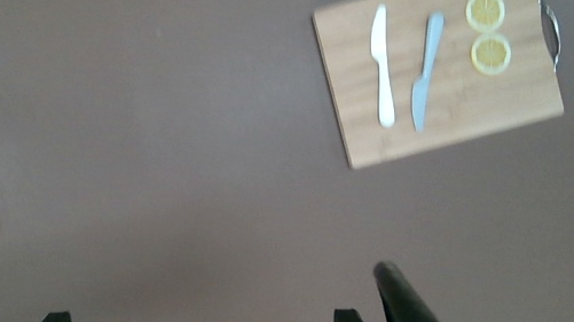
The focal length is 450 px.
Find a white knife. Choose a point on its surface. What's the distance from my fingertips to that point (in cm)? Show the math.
Where the fingertips would meet: pixel (202, 316), depth ≈ 16.4 cm
White knife: pixel (385, 107), depth ≈ 64.9 cm
Ahead = object depth - fingertip depth = 64.9 - 16.4 = 48.5 cm
Right of the fingertips ≈ 23.6 cm
Down from the fingertips ≈ -13.1 cm
Total distance = √(ahead² + right² + down²) = √(48.5² + 23.6² + (-13.1)²) = 55.5 cm
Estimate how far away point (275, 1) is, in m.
0.661
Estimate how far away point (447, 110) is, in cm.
65.2
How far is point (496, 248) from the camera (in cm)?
67.3
